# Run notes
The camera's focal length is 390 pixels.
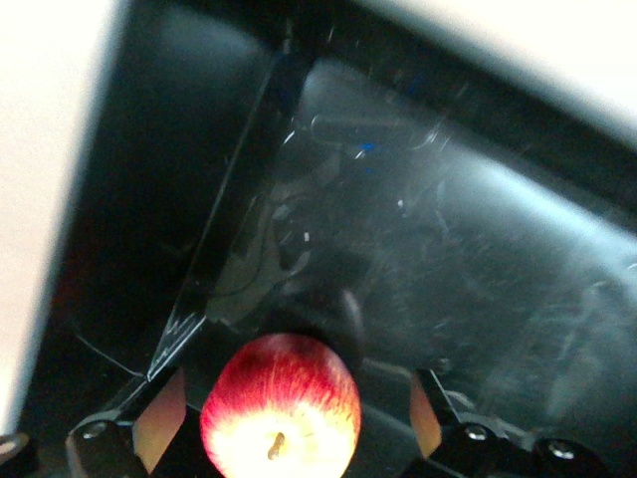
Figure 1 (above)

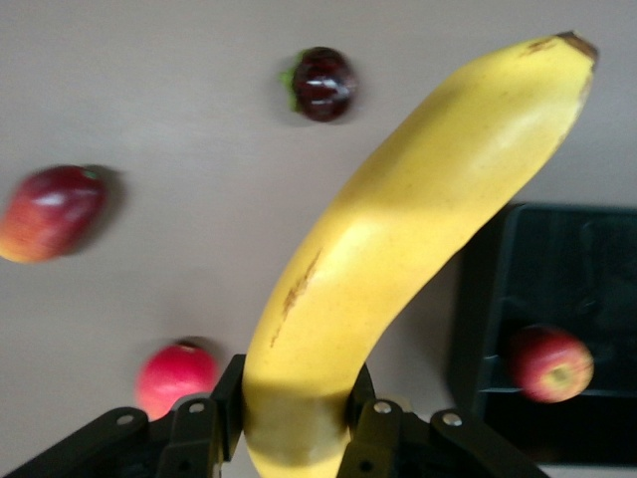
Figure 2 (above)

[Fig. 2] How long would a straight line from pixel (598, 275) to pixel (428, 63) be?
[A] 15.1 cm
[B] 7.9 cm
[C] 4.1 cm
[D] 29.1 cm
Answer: [D] 29.1 cm
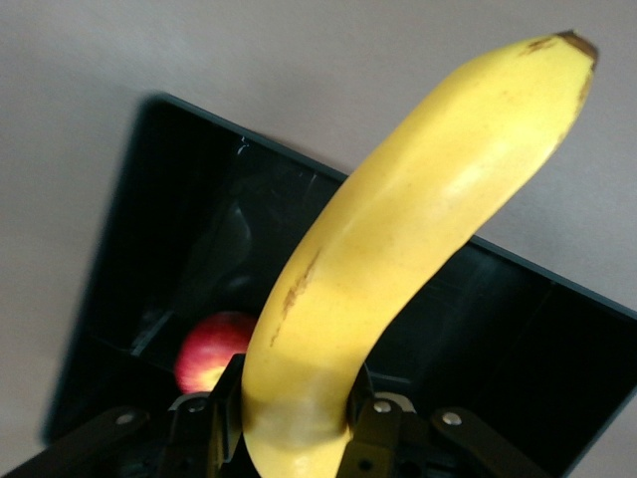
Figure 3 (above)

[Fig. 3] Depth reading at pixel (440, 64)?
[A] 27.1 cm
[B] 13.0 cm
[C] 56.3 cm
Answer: [A] 27.1 cm
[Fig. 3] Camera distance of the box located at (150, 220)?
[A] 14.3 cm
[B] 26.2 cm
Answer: [B] 26.2 cm
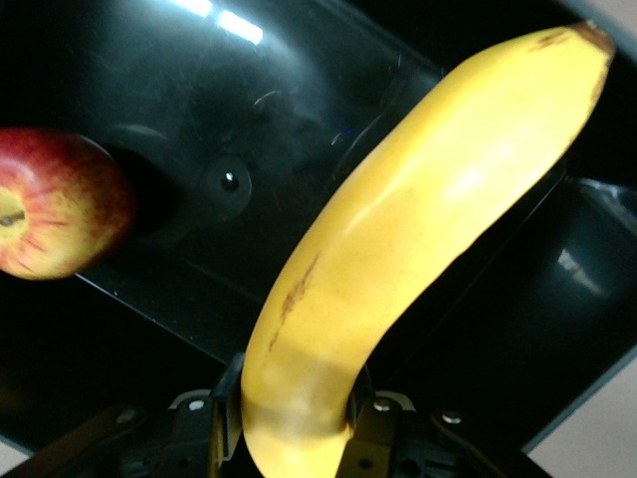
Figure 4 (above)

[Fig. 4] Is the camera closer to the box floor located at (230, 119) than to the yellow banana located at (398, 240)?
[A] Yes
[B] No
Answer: [B] No
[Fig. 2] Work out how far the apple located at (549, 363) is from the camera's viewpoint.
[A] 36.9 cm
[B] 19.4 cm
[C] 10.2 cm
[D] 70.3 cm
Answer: [A] 36.9 cm
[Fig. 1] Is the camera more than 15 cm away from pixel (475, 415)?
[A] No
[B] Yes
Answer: [B] Yes
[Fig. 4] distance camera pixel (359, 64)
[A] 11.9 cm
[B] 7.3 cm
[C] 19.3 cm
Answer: [C] 19.3 cm
